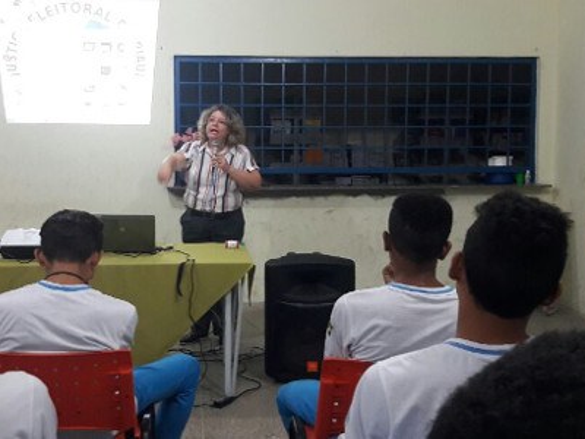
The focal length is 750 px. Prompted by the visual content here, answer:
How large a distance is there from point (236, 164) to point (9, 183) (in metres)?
1.96

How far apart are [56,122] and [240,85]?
4.64 feet

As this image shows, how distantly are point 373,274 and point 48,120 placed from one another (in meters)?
2.78

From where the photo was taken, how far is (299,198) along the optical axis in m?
5.88

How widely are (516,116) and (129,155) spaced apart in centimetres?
308

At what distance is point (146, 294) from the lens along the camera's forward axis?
11.9 ft

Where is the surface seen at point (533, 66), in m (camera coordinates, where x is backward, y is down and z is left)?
(-6.05, -1.20, -1.89)

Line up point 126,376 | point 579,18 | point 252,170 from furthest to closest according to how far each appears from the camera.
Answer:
point 579,18, point 252,170, point 126,376

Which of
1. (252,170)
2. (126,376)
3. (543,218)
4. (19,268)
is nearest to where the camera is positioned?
(543,218)

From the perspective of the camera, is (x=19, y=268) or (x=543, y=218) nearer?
(x=543, y=218)

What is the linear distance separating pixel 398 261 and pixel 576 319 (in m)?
3.66

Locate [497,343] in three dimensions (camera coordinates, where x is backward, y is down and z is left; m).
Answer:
(-1.43, 0.23, -0.38)

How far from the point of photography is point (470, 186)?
19.6 feet

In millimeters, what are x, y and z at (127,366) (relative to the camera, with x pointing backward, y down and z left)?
(-1957, 386, 432)

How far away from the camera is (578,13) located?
570cm

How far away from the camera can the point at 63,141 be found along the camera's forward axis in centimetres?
558

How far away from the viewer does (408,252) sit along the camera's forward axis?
2306 mm

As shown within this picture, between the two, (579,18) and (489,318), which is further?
(579,18)

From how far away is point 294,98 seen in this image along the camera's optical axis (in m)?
5.86

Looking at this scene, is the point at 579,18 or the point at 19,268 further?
the point at 579,18

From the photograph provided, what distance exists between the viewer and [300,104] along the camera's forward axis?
5.85 m

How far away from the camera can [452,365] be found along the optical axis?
4.48 feet

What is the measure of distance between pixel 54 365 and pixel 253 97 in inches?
164
